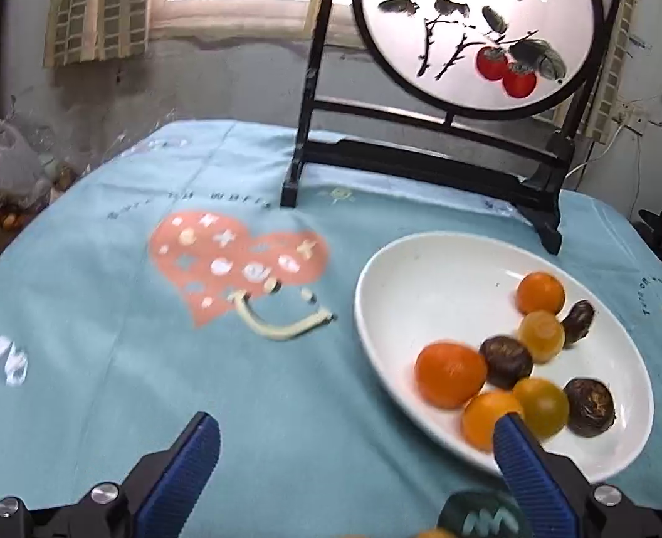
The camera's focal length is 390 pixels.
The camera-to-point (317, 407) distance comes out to 216 mm.
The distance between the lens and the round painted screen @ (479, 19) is 355 mm.
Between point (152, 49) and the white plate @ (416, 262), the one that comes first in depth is the white plate @ (416, 262).
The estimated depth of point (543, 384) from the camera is 203 mm.
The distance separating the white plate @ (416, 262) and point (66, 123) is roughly 1253 mm.
